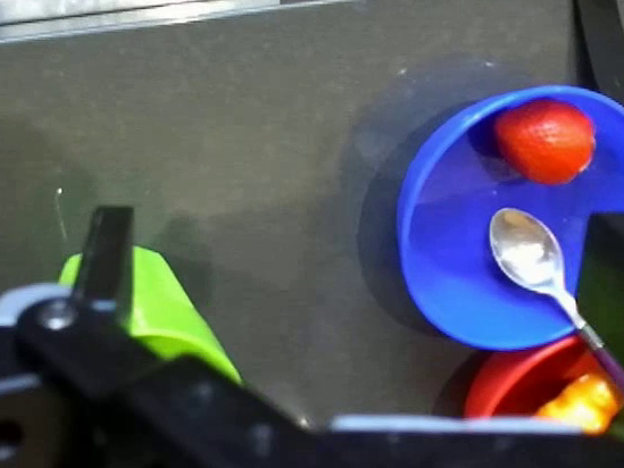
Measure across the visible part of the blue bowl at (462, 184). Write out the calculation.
Physical span: about 13.9 cm
Opposite edges: (430, 322), (609, 99)
Apparent span = sqrt((609 - 430)^2 + (322 - 99)^2) = 286 px
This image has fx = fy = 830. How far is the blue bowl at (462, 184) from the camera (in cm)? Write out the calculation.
Depth = focal length * physical span / apparent span = 830 * 13.9 / 286 = 40.3 cm
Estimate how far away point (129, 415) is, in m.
0.090
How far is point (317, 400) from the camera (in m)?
0.469
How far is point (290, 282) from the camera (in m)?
0.443
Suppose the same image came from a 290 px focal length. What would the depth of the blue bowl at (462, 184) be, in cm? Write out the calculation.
Depth = focal length * physical span / apparent span = 290 * 13.9 / 286 = 14.1 cm
